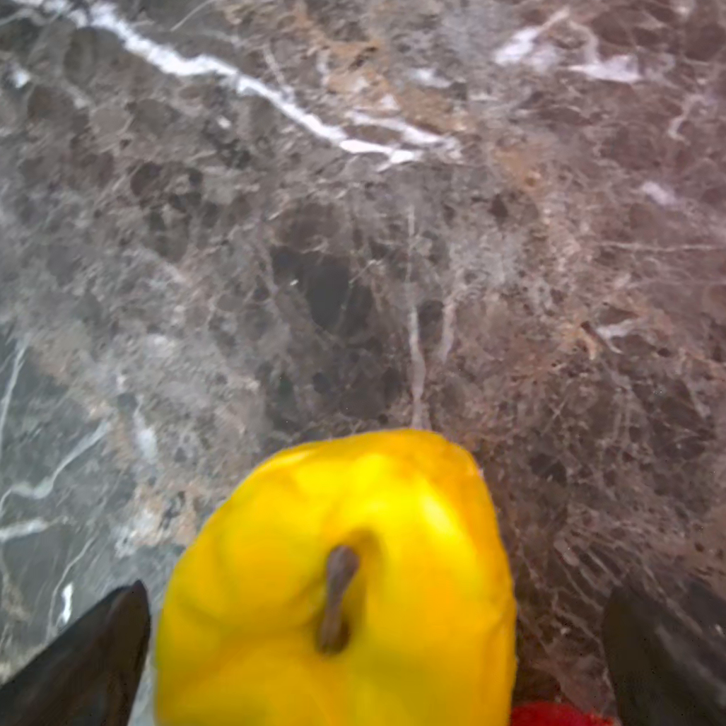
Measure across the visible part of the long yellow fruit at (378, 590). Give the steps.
Real size ≈ 5.6 cm
Edge pixels: (167, 590), (512, 590)
Size in pixels = 512 − 167 = 345 px
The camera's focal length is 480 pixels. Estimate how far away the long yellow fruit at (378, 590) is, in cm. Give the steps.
Distance from the camera = focal length × real size / size in pixels = 480 × 5.6 / 345 = 7.8 cm
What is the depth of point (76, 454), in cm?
15.3
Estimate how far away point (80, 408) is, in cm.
15.6
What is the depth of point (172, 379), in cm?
15.3
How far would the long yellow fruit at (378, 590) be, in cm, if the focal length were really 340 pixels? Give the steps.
Distance from the camera = focal length × real size / size in pixels = 340 × 5.6 / 345 = 5.5 cm
